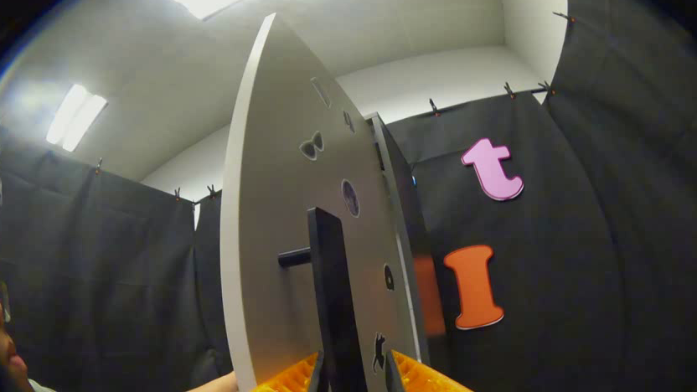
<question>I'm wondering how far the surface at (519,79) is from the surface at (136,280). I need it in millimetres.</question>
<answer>The distance of the surface at (136,280) from the surface at (519,79) is about 2486 mm.</answer>
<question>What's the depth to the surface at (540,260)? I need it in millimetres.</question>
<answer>The camera sees the surface at (540,260) at a depth of 581 mm.</answer>
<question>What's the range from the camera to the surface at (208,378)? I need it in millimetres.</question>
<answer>From the lens, the surface at (208,378) is about 846 mm away.</answer>
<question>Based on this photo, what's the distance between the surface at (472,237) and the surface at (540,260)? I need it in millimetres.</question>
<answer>The segment joining the surface at (472,237) and the surface at (540,260) has a length of 220 mm.</answer>
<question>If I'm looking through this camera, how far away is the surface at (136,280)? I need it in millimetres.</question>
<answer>The surface at (136,280) lies at roughly 964 mm from the camera.</answer>
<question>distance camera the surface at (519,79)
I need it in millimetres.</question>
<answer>From the viewpoint of this photo, the surface at (519,79) is 1279 mm away.</answer>
